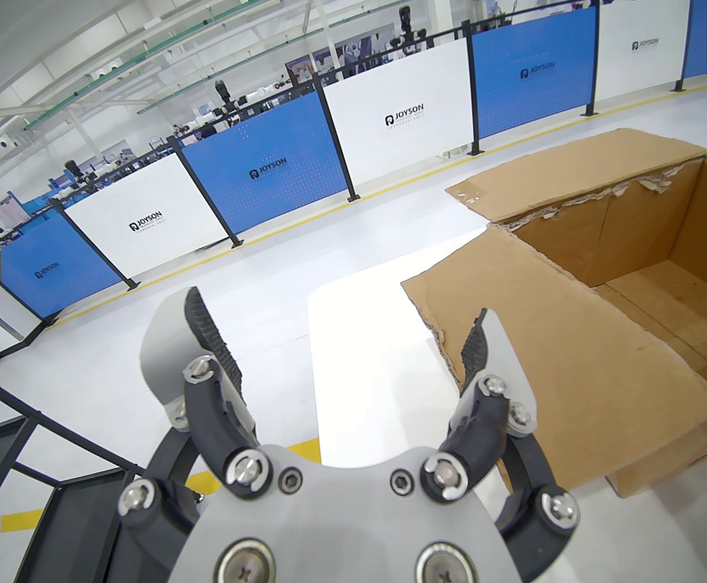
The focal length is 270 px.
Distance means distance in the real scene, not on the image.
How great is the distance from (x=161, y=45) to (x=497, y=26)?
23.437ft

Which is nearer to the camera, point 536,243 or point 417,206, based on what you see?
point 536,243

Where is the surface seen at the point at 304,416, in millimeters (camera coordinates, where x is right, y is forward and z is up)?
(-168, 1165, -532)

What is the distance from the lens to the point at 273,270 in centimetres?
217.1

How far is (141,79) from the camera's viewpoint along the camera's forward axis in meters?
5.59

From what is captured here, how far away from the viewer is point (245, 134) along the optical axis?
2.35 m

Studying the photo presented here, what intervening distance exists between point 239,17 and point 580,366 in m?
8.49

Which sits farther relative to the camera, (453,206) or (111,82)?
(111,82)

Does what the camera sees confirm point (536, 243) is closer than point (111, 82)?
Yes

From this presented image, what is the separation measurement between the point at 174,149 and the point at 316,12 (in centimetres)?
581.7

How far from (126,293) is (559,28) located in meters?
5.03

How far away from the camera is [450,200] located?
7.064 feet

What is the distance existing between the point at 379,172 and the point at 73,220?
10.085 ft

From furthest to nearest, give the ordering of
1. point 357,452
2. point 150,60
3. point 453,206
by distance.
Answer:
point 150,60, point 453,206, point 357,452

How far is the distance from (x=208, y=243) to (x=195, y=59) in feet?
19.41

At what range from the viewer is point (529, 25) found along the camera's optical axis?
6.822ft

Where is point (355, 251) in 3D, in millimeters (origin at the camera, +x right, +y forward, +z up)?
(101, 1995, 341)

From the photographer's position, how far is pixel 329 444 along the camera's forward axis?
0.32 m

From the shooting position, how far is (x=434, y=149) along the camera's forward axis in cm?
266.0

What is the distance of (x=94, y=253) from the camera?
2625 millimetres

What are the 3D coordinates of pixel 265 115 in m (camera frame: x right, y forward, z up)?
(-0.686, 2.287, 1.615)

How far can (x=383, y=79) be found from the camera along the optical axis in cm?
224.5

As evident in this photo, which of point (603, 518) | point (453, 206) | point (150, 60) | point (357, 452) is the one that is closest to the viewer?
point (603, 518)
